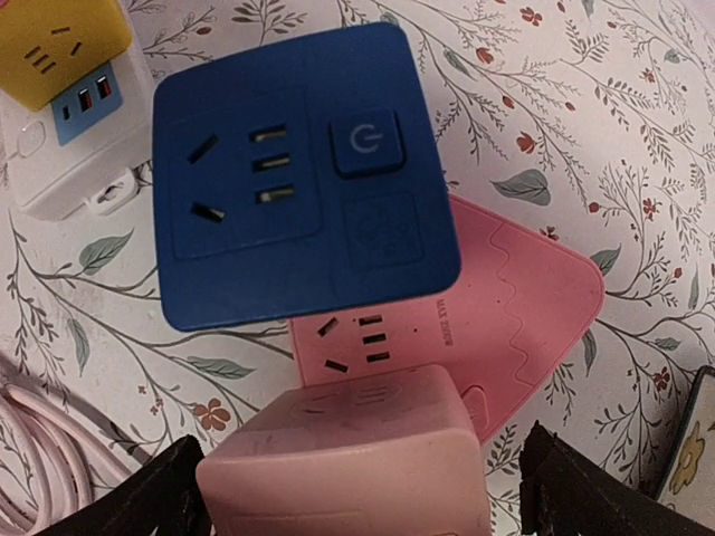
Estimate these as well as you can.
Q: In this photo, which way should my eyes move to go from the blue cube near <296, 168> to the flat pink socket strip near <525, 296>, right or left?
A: Right.
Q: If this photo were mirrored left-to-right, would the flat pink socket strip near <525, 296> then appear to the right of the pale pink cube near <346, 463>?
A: No.
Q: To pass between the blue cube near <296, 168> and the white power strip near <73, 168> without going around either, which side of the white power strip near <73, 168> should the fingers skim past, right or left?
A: Right.
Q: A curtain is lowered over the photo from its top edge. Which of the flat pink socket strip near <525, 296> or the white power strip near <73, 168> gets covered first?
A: The white power strip.
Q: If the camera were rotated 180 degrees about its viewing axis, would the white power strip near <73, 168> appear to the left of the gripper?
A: No.
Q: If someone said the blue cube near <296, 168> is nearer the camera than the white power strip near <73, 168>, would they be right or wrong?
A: Right.
